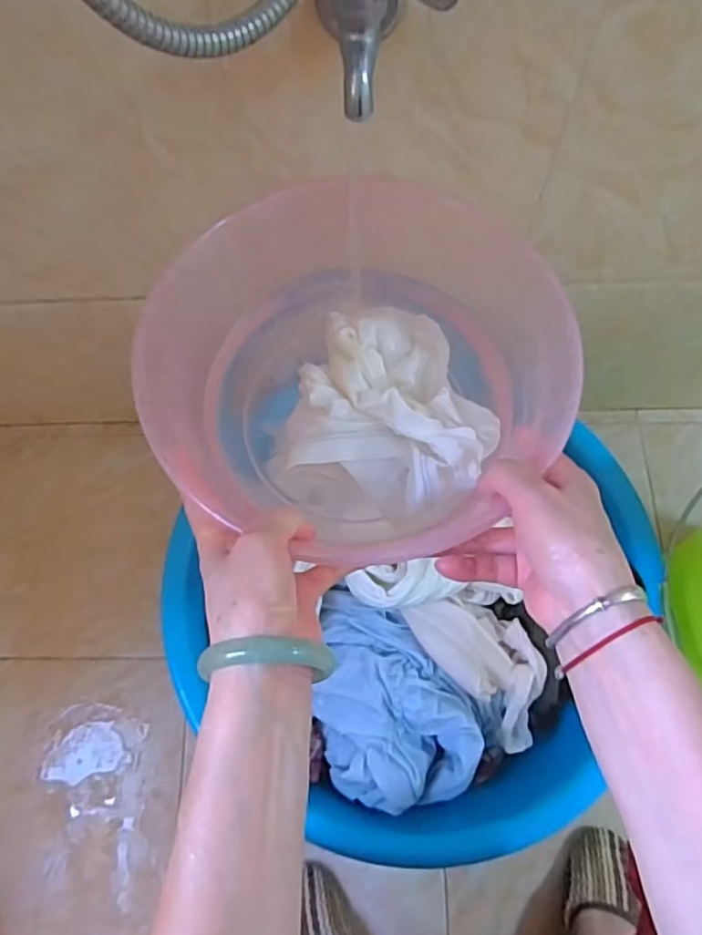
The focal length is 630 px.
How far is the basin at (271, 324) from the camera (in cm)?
46.2
